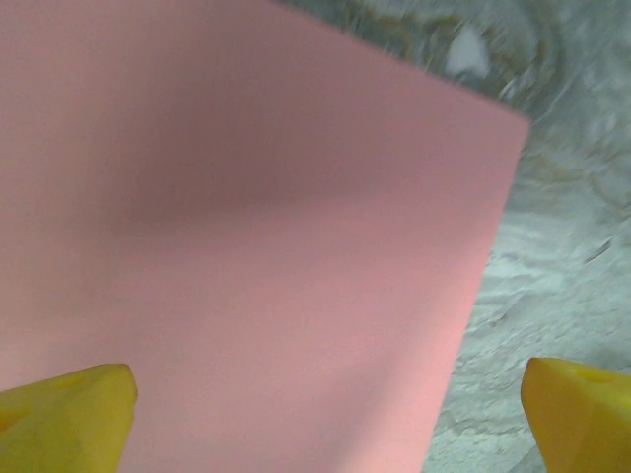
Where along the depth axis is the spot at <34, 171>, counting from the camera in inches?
Around 3.9 inches.
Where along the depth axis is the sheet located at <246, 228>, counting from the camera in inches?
Around 5.0 inches.
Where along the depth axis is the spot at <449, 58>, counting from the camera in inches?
Around 5.7 inches.
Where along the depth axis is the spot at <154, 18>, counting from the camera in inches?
Around 4.0 inches.
